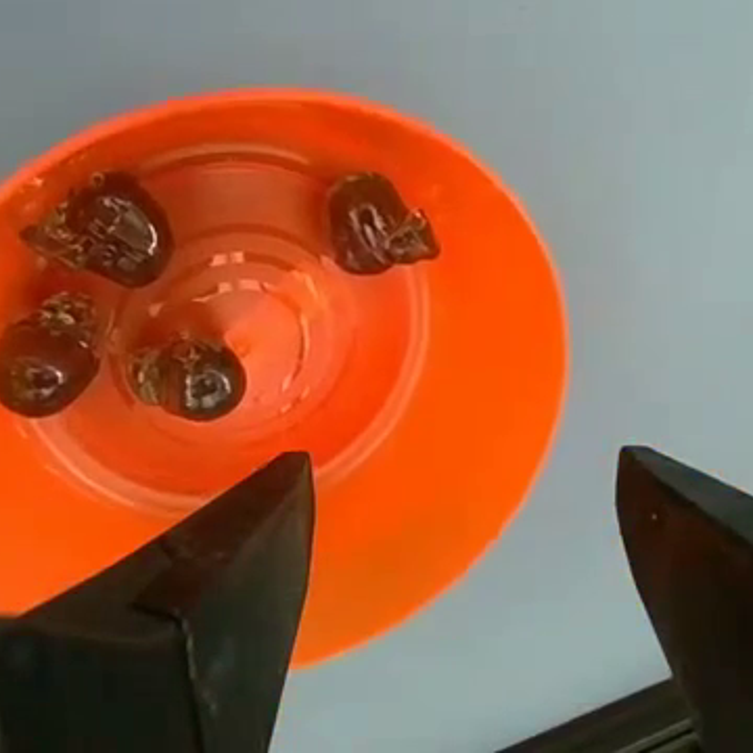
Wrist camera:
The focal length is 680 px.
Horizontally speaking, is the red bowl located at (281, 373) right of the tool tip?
no
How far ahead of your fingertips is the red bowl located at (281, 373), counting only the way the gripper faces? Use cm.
~5.5 centimeters
